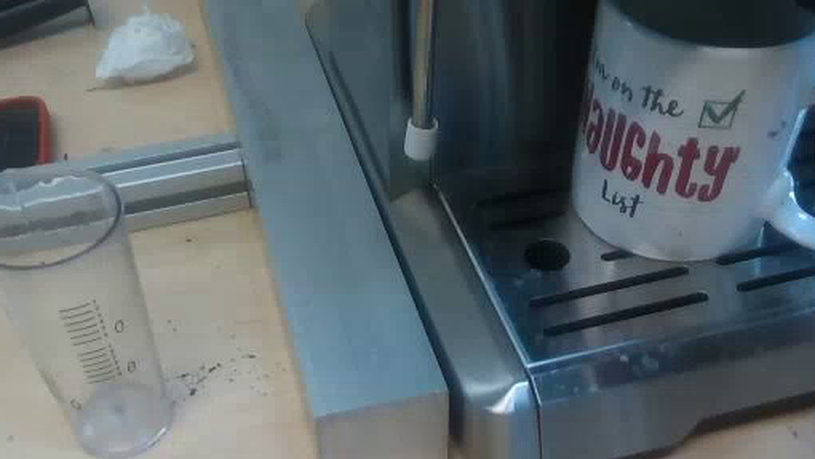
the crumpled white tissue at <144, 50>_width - 5.2 centimetres.
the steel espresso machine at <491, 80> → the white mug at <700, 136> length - 9.1 centimetres.
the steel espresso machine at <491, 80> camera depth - 38.7 centimetres.
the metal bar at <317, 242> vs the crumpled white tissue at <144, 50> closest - The metal bar.
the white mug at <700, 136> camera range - 33.3 centimetres.
